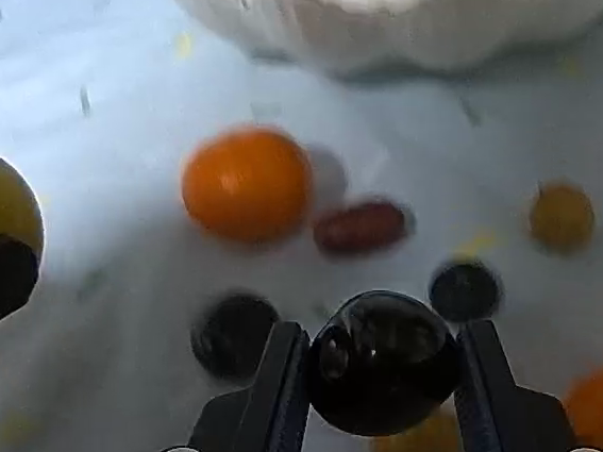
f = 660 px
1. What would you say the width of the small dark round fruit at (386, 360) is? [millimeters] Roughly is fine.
28 mm
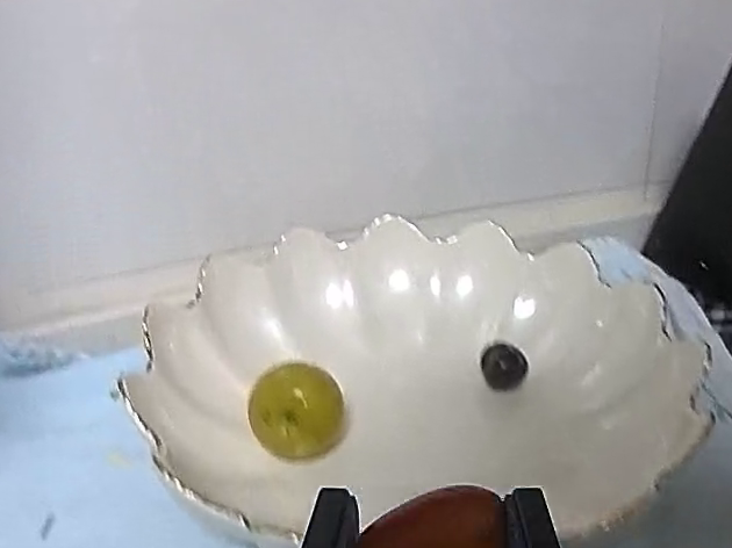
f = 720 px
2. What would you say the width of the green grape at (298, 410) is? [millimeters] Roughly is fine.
47 mm
